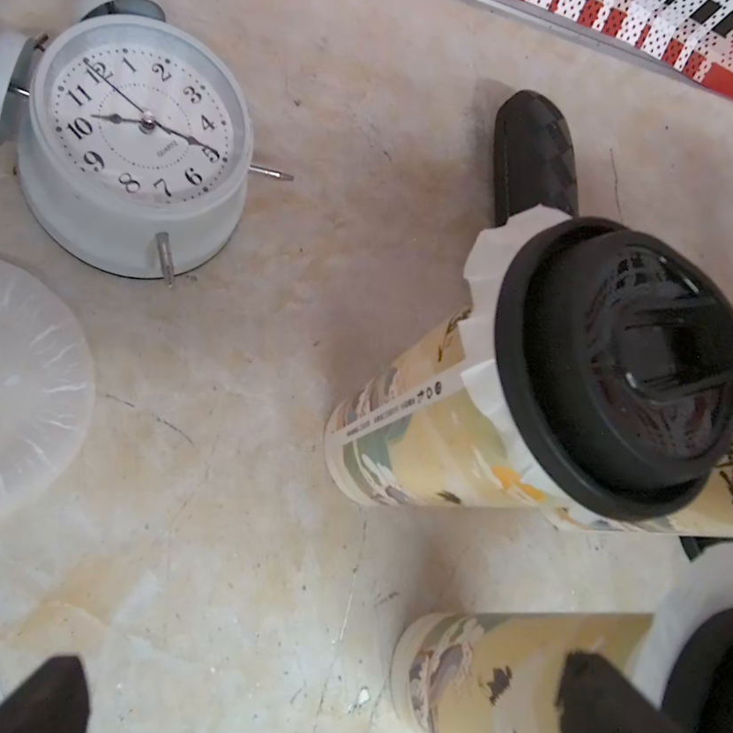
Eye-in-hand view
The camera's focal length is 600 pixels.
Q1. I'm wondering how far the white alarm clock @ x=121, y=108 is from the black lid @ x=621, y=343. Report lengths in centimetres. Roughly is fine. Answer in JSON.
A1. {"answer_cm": 24}

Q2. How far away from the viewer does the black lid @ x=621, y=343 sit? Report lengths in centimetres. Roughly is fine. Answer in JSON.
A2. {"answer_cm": 17}

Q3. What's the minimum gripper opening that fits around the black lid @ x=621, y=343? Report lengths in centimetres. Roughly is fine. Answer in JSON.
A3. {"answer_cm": 8}

